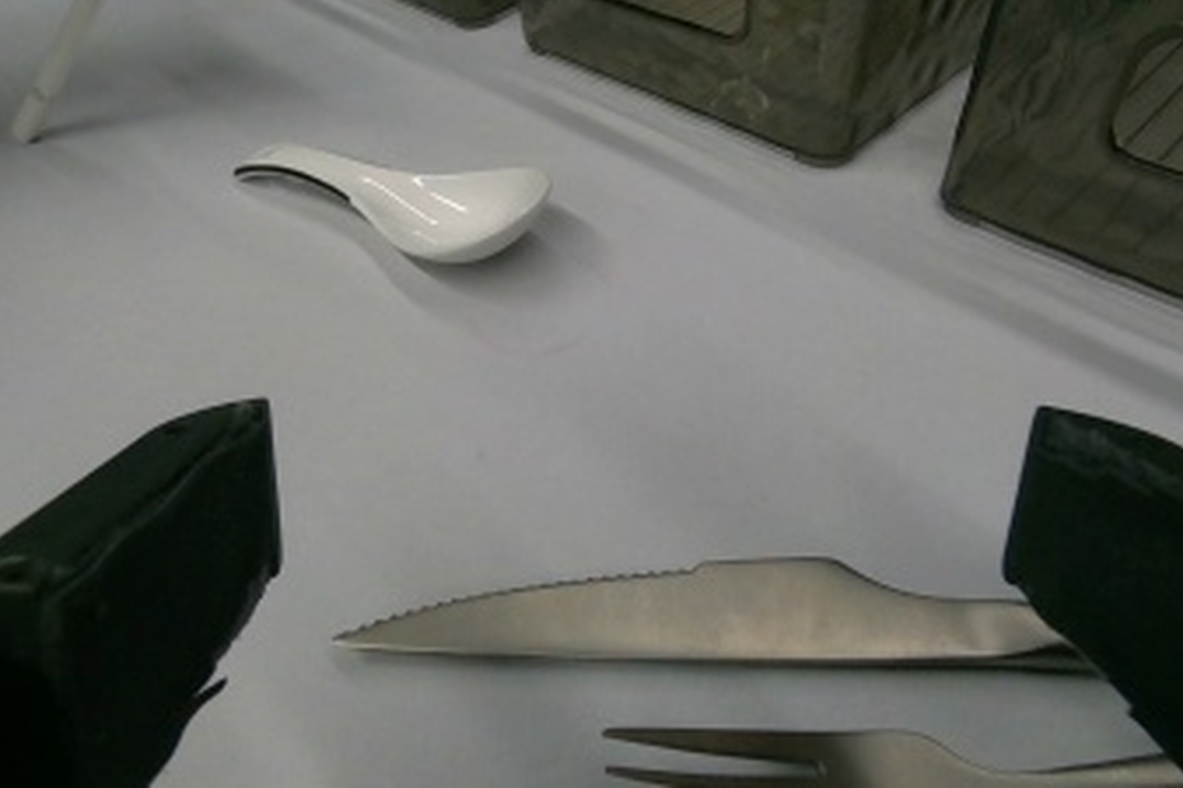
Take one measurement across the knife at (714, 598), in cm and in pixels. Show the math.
Actual size ≈ 1.9 cm
Endpoints: (713, 659), (716, 561)
Apparent size = √((716 - 713)² + (659 - 561)²) = 98 px
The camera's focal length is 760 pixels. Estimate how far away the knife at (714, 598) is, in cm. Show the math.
Depth = focal length · actual size / apparent size = 760 · 1.9 / 98 = 14.7 cm
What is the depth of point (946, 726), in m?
0.126
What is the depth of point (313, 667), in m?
0.148
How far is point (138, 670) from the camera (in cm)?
6.3
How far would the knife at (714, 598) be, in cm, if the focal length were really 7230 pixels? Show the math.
Depth = focal length · actual size / apparent size = 7230 · 1.9 / 98 = 140.2 cm
